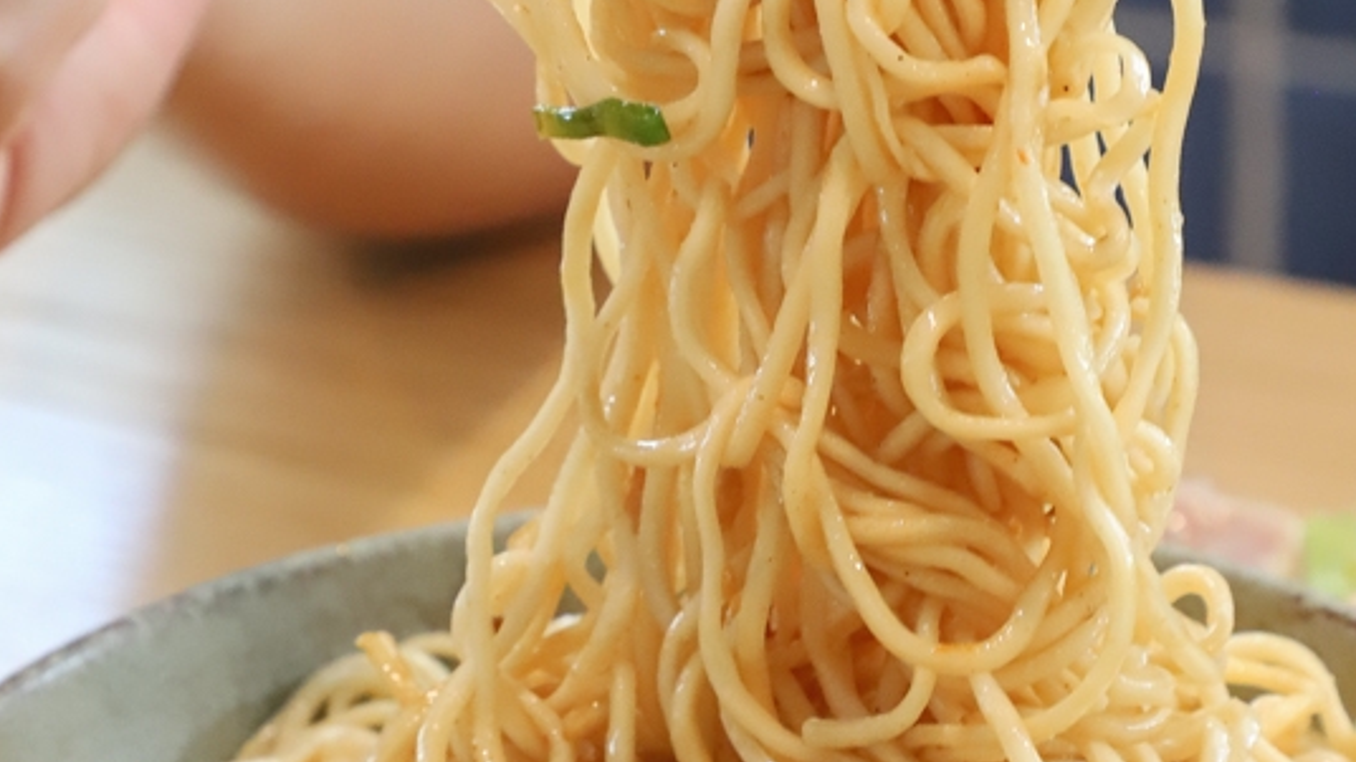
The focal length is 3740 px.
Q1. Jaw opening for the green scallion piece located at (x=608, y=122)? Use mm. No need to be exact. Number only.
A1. 4

